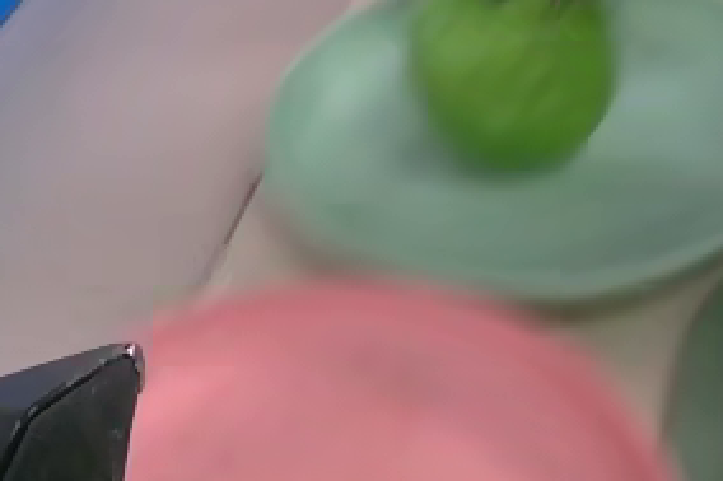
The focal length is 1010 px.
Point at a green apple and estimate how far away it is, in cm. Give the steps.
Position in the image: (512, 59)
Opposite edges: (413, 73), (610, 45)
Span in pixels = √((610 − 413)² + (73 − 45)²) = 199 px
Physical span ≈ 6.6 cm
Distance = focal length × physical span ÷ span in pixels = 1010 × 6.6 ÷ 199 = 33.5 cm
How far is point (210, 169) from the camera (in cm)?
40.2
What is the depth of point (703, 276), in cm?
31.1
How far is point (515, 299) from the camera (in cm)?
29.9
